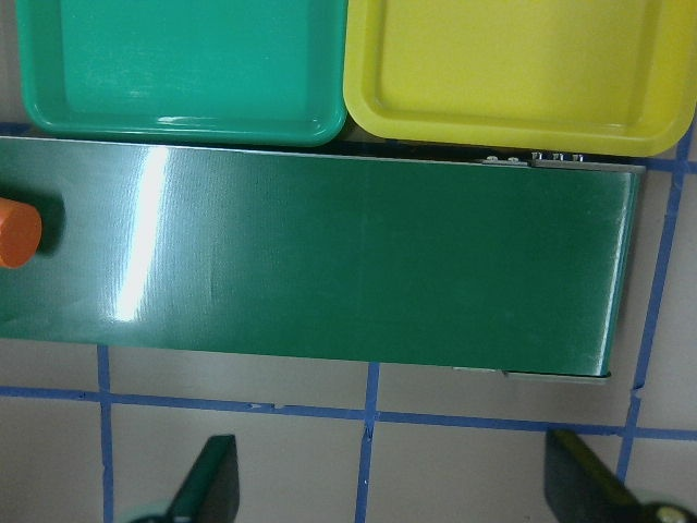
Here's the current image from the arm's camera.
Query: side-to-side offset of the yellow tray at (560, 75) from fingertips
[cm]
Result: right 15.3
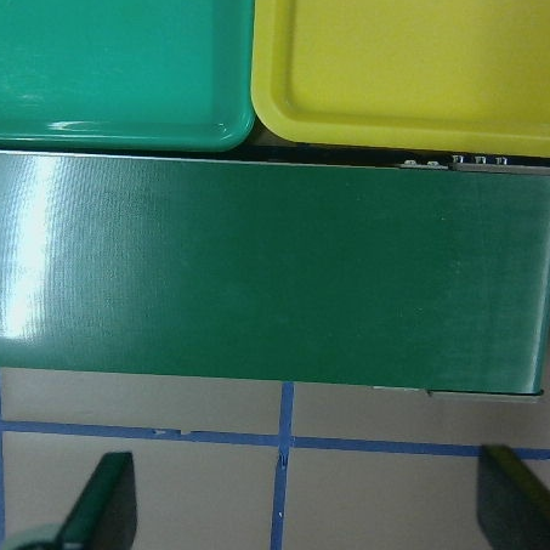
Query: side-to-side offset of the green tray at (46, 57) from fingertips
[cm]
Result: left 17.4
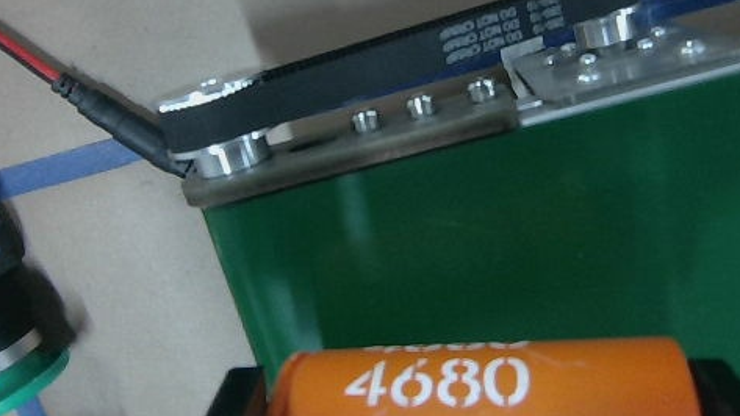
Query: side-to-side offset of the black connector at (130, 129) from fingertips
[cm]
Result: left 10.4
